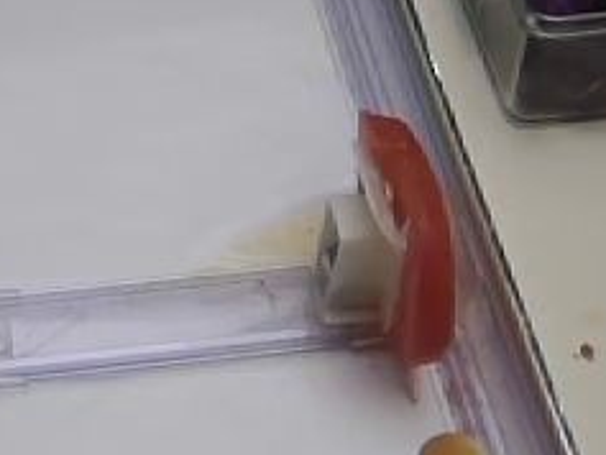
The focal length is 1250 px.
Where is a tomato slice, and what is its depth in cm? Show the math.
Location: (397, 167)
Opposite edges: (394, 118), (433, 361)
Span in the image = sqrt((433 - 394)**2 + (361 - 118)**2) = 246 px
True span ~ 7.6 cm
Distance from the camera = focal length * true span / span in the image = 1250 * 7.6 / 246 = 38.6 cm
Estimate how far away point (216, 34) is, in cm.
49.0
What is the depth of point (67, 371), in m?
0.403
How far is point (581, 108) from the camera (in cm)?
45.6
